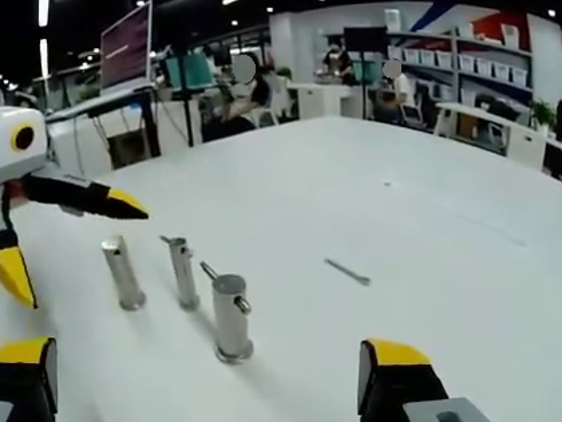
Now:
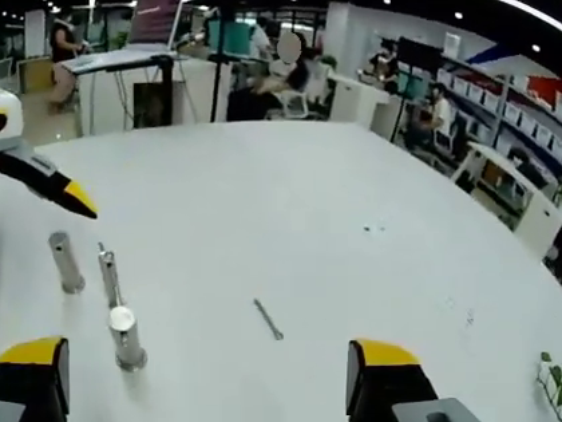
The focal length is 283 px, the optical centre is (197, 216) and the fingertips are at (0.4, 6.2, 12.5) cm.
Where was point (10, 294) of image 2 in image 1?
[66, 326]
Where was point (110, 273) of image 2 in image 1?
[183, 262]
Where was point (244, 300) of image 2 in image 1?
[315, 262]
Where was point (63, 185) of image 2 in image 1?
[104, 193]
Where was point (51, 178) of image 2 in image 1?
[89, 190]
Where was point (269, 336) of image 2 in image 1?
[355, 285]
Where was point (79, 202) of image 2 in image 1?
[126, 205]
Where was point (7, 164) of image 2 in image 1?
[37, 187]
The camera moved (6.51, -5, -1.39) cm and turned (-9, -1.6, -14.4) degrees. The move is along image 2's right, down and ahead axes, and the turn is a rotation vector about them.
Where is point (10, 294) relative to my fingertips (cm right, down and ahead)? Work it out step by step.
Same point in image 1: (66, 326)
Lens distortion: too large to triangulate
Depth ≈ 24.3 cm
Right of the camera ≈ -19.8 cm
Down from the camera ≈ 8.2 cm
From the fingertips = (right, down, depth) - fingertips = (-19.8, 8.2, 24.3) - (0.4, 6.2, 12.5) = (-20.2, 2.0, 11.8) cm
Would the fingertips close on that exact spot? no
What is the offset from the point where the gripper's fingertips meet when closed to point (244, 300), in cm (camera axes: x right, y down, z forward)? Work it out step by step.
Same point in image 1: (315, 262)
Lens distortion: too large to triangulate
Depth ≈ 27.1 cm
Right of the camera ≈ 4.7 cm
Down from the camera ≈ 8.4 cm
From the fingertips = (right, down, depth) - fingertips = (4.7, 8.4, 27.1) - (0.4, 6.2, 12.5) = (4.3, 2.2, 14.6) cm
Would the fingertips close on that exact spot? no
